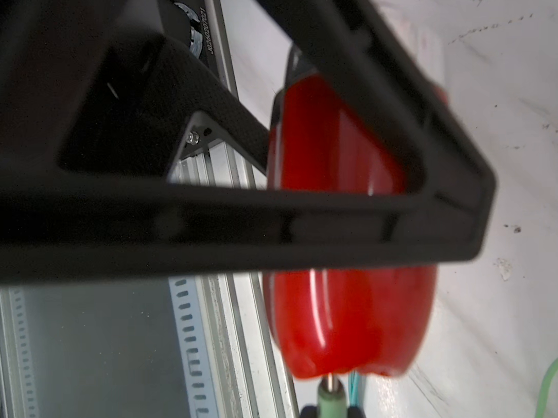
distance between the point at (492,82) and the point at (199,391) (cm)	35.6
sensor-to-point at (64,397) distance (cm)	50.7
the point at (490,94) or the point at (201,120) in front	point at (201,120)
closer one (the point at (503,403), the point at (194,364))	point at (503,403)
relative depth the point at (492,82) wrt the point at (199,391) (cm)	-14.5
